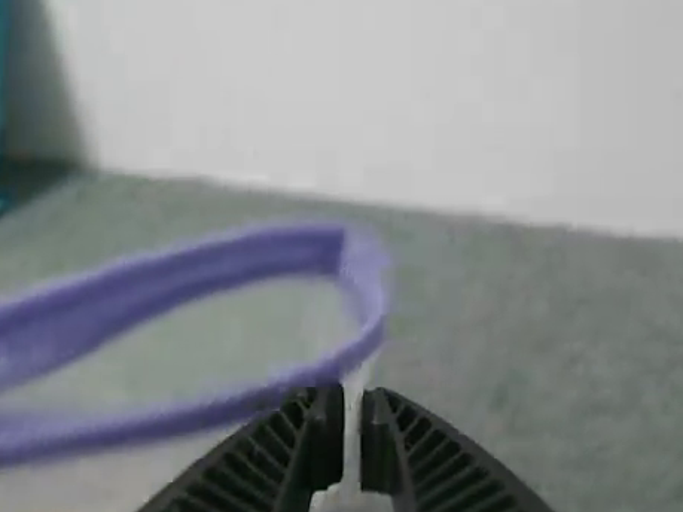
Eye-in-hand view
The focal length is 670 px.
Query: how far away is pixel (435, 106) from the camera in this shot
Options: 513 millimetres | 246 millimetres
Result: 513 millimetres
Query: how far away is pixel (246, 485) from the camera in this shot
Options: 51 millimetres | 27 millimetres | 14 millimetres | 96 millimetres
Result: 96 millimetres
Query: how far away is pixel (107, 94) from the camera in this shot
Options: 605 millimetres | 1319 millimetres | 277 millimetres | 127 millimetres
Result: 605 millimetres
Query: how far away is pixel (579, 432) from the camera in this shot
Options: 529 millimetres | 352 millimetres
Result: 352 millimetres
